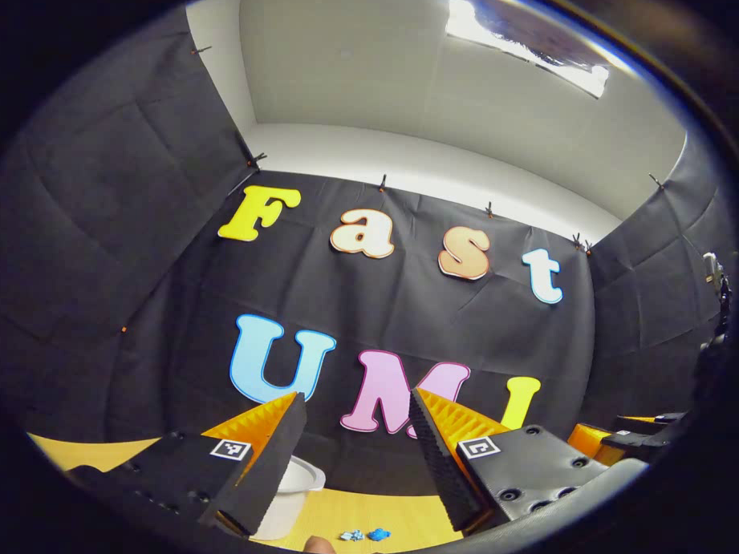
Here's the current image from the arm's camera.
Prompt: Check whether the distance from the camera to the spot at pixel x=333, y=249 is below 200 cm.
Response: yes

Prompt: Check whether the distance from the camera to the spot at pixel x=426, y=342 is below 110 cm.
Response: yes

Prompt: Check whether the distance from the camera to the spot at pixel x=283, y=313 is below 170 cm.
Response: yes

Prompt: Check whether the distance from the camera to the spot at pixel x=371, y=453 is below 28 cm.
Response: no

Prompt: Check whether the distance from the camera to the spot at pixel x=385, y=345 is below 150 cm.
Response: yes

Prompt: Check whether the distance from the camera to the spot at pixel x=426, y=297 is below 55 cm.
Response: no

